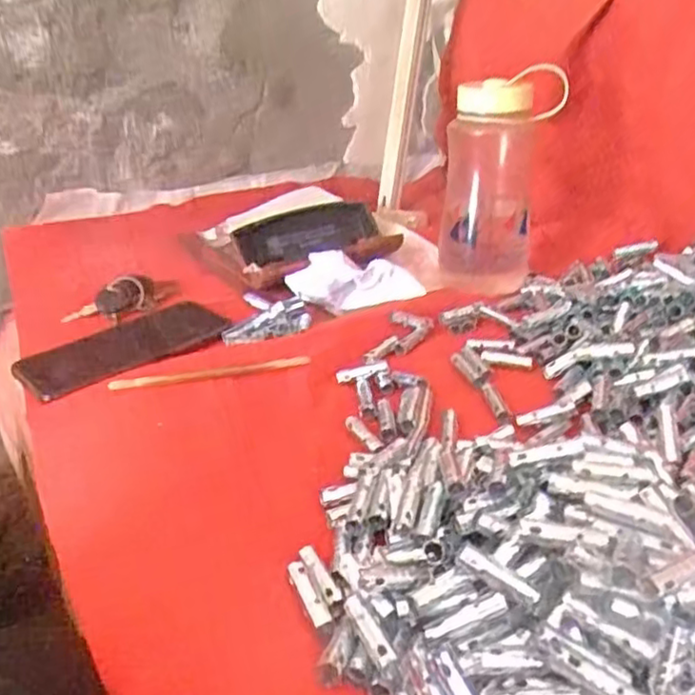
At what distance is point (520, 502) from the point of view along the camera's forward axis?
345mm

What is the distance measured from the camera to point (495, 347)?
0.541m

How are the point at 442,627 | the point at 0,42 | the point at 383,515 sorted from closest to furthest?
the point at 442,627 → the point at 383,515 → the point at 0,42

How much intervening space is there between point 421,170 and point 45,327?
1.760 ft

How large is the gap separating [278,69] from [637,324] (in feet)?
1.714

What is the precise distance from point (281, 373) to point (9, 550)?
530 mm

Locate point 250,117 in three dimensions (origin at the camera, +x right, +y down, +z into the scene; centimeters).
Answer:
(-11.8, -28.2, 81.3)

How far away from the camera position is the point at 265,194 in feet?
2.769

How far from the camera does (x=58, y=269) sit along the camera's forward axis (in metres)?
0.727

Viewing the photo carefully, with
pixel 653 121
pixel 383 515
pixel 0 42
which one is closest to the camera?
pixel 383 515

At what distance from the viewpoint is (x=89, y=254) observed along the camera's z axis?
73.8 cm

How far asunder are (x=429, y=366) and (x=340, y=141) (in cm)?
47.1

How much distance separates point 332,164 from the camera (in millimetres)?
893

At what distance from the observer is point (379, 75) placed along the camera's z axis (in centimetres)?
88.8

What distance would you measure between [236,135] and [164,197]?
0.402ft

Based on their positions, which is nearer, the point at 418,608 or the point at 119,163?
the point at 418,608

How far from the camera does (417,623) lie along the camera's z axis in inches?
11.93

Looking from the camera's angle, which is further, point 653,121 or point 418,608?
point 653,121

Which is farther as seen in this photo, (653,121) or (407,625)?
(653,121)

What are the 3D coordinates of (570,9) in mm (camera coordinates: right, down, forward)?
(279, -424, 831)

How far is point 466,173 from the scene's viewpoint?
24.78 inches

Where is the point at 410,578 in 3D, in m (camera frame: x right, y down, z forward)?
(0.030, 0.109, 0.314)

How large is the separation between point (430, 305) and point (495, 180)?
0.151 m
